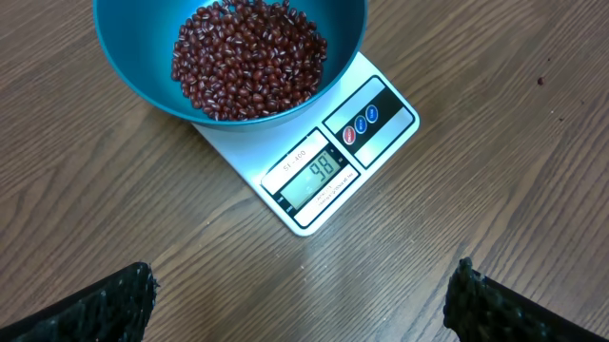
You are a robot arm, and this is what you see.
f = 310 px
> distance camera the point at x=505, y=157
About 11.5 inches
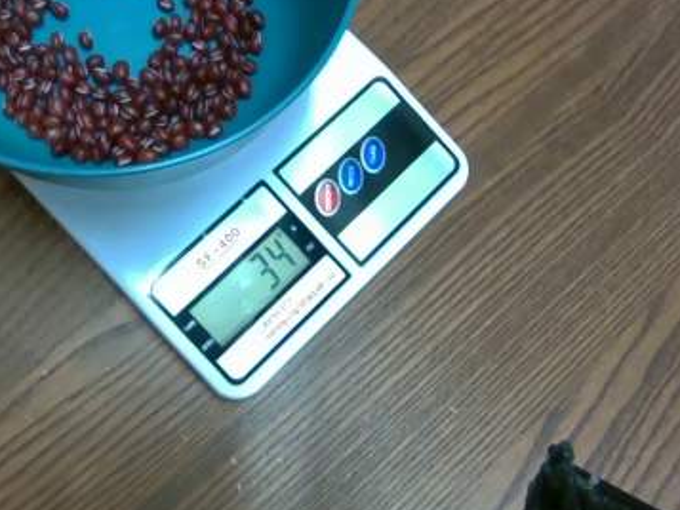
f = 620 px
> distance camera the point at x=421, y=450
About 10.7 inches
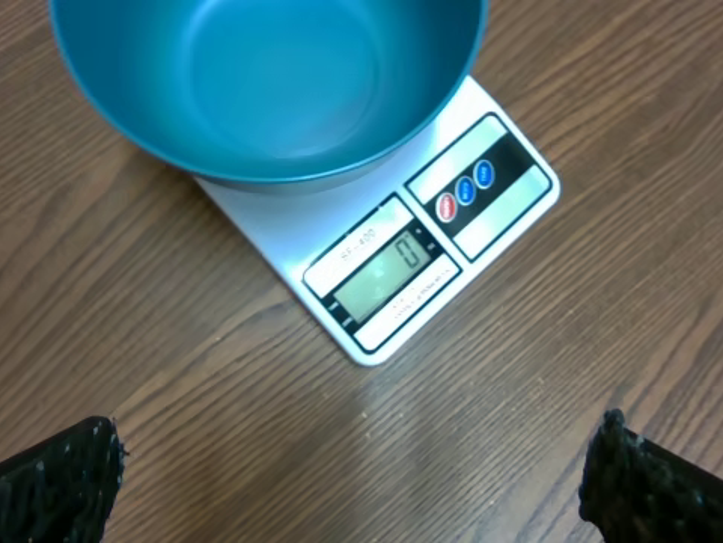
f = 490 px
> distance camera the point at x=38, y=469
About 2.8 inches
